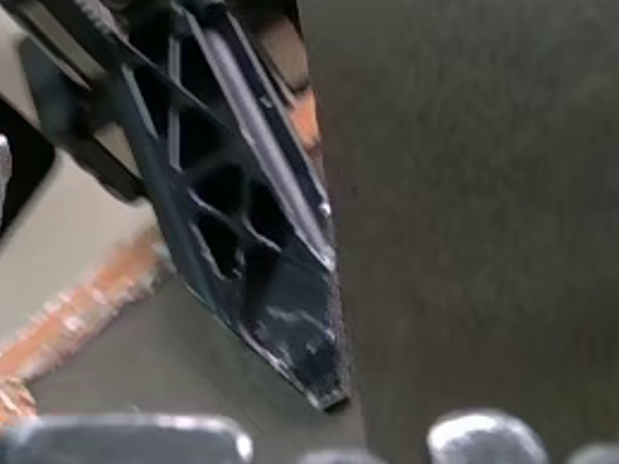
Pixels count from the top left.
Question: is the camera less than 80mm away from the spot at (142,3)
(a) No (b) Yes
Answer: a

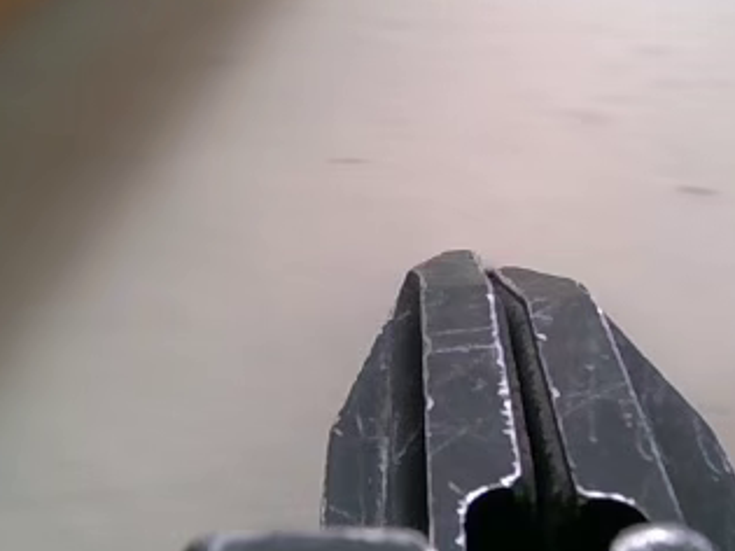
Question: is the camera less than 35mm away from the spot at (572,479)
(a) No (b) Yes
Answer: a

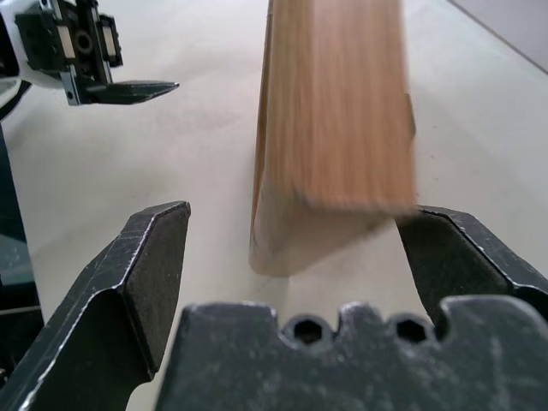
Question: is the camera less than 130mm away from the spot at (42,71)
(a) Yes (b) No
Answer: b

